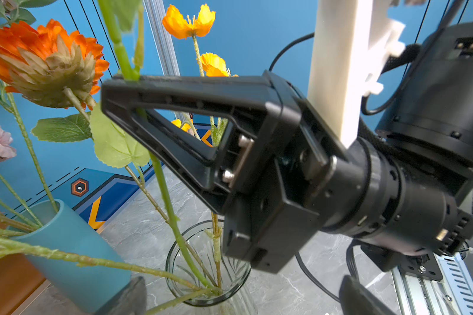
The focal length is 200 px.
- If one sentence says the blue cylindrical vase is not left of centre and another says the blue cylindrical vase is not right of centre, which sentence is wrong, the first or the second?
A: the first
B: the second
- A
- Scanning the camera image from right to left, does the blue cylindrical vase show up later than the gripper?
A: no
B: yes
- B
